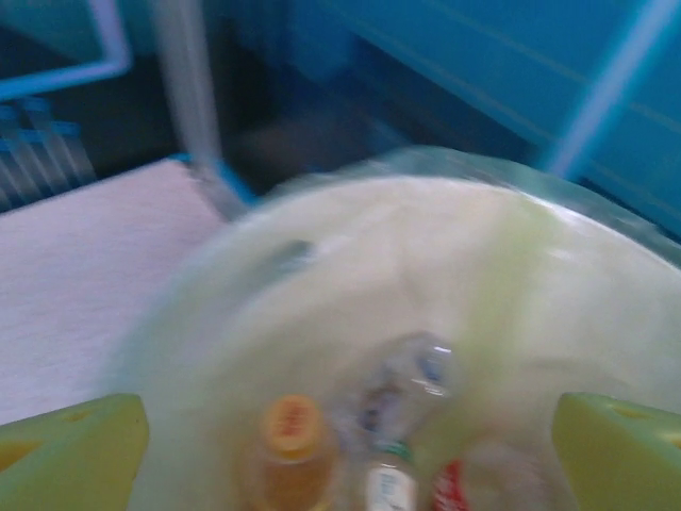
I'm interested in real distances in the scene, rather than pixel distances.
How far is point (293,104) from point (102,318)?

Approximately 12.6 inches

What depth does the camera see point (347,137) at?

Approximately 15.4 inches

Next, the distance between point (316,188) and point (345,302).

Approximately 3.0 inches

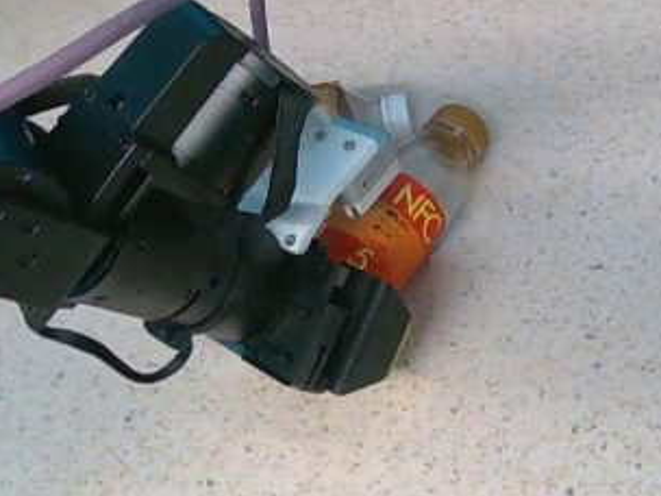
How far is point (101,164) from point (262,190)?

Approximately 3.0 inches

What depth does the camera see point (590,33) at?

Approximately 23.0 inches

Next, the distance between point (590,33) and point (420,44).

Approximately 4.9 inches

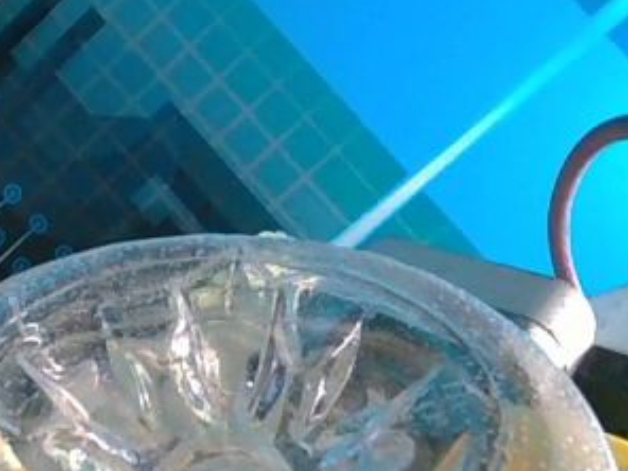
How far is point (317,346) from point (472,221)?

Approximately 25.0 inches

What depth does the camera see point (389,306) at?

Approximately 3.2 inches

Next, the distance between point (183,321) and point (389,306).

Approximately 0.8 inches

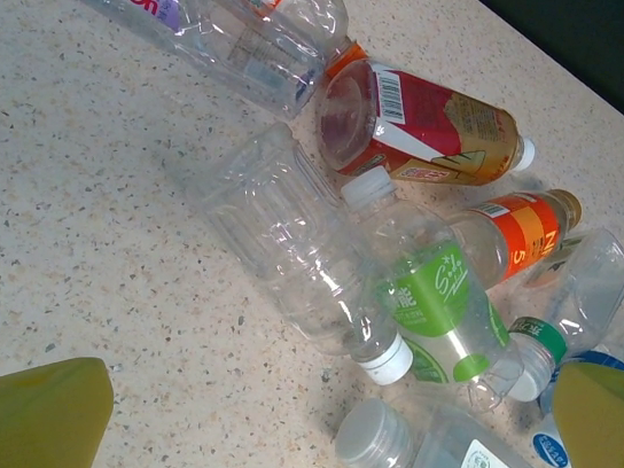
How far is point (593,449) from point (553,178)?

Approximately 16.9 inches

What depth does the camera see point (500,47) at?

Approximately 18.3 inches

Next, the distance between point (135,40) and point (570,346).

Approximately 14.3 inches

